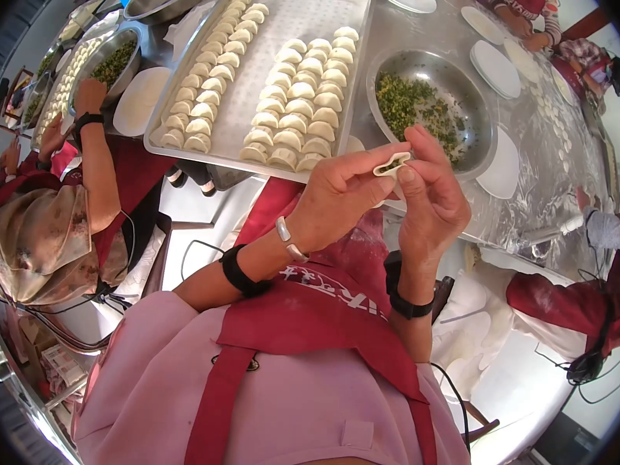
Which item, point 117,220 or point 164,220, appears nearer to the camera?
point 117,220

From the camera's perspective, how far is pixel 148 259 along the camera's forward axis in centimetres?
56.2

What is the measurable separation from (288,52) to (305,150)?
9.04 inches

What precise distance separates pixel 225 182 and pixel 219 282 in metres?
0.715

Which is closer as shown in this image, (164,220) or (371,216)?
(371,216)

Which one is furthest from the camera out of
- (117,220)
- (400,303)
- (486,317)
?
(486,317)

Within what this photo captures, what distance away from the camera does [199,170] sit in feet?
2.826

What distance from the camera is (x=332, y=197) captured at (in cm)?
20.6

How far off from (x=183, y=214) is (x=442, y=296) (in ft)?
3.605

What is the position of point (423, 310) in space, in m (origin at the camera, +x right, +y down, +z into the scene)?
(0.139, 0.097, 0.257)

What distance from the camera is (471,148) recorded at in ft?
1.301

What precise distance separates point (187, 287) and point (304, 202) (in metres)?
0.177

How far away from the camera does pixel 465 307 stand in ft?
1.851

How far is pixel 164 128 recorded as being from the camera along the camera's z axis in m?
0.386

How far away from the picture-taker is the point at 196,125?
0.387 m

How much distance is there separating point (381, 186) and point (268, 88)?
0.322 meters

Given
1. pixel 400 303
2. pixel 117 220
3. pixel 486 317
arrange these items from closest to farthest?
pixel 400 303 → pixel 117 220 → pixel 486 317

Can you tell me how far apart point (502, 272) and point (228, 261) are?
1.153 metres

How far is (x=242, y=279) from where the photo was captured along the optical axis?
0.821 ft

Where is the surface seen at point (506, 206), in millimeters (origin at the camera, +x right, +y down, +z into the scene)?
(490, -58, 440)

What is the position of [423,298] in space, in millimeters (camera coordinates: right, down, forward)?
(131, 78, 247)

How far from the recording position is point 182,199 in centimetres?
99.0
